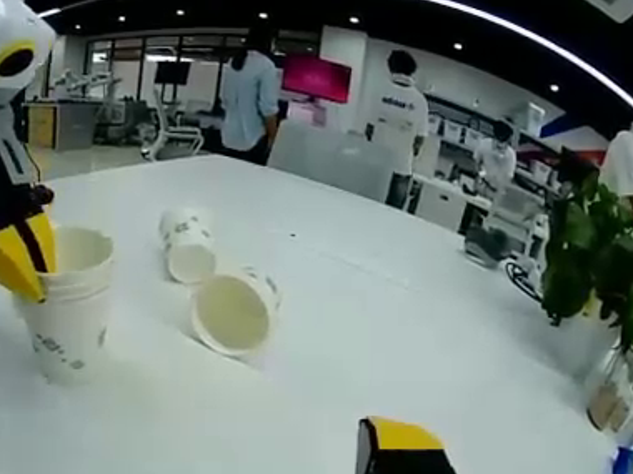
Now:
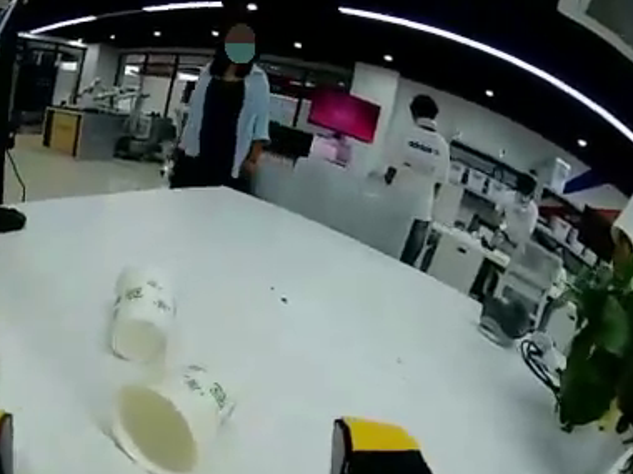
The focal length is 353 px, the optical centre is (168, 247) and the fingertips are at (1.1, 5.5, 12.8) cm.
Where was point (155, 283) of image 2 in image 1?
[196, 218]
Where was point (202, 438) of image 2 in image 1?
[271, 315]
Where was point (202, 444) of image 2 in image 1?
[272, 320]
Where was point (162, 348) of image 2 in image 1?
[212, 266]
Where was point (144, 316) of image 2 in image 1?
[195, 242]
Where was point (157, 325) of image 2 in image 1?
[207, 248]
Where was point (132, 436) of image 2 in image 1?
[207, 327]
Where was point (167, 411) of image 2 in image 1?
[244, 293]
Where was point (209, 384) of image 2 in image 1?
[263, 277]
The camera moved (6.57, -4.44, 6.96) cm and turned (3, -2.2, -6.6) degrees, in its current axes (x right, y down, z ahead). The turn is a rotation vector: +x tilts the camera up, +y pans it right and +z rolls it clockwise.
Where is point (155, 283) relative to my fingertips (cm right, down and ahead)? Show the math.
Match in image 1: (196, 218)
Lens distortion: small
Without the rotation = (196, 218) rotated by (-3, 2.2, 6.6) degrees = (212, 241)
Disparity in x = 212 - 155 = 57 px
Pixels from centre = 212 - 168 = 44 px
Depth = (focal length × move right - pixels from centre × move ahead) / disparity = (353 × 6.57 - 44 × 6.96) / 57 = (2319.21 - 306.24) / 57 = 2012.97 / 57 = 35.3 cm
Right of the camera = (x - centre x) × depth / focal length = (155 - 168) × 35.3 / 353 = -1.3 cm
Down from the camera = (y - centre y) × depth / focal length = (283 - 247) × 35.3 / 353 = 3.6 cm
From the fingertips = (right, down, depth) - fingertips = (-1.3, 3.6, 35.3) - (1.1, 5.5, 12.8) = (-2.4, -1.9, 22.5) cm
Would closing now pinch that exact spot? no
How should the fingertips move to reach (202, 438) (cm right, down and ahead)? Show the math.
Match in image 1: (271, 315)
Lens distortion: too large to triangulate
Estimated depth ≈ 19.3 cm
Right of the camera ≈ 2.1 cm
Down from the camera ≈ 11.7 cm
From the fingertips = (right, down, depth) - fingertips = (2.1, 11.7, 19.3) - (1.1, 5.5, 12.8) = (1.0, 6.2, 6.5) cm
Would closing now pinch that exact spot? no
